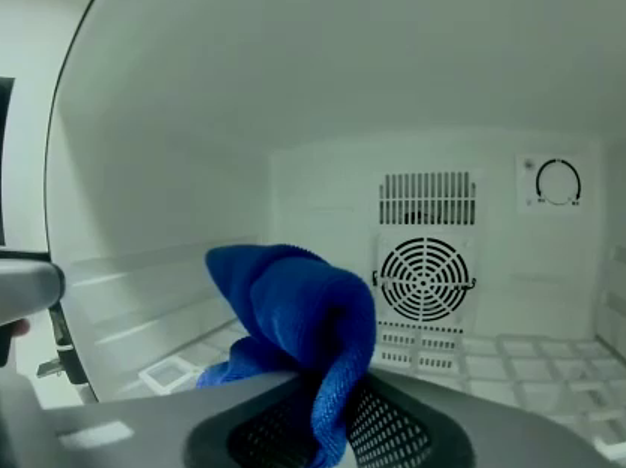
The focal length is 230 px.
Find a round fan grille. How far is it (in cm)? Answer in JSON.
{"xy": [426, 280], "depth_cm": 19.5}
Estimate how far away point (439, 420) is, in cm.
5.7
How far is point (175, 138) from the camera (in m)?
0.143
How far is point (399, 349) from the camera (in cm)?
17.8
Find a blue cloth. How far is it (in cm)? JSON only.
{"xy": [336, 325], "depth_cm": 8.2}
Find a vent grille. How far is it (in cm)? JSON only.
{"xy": [412, 198], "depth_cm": 20.0}
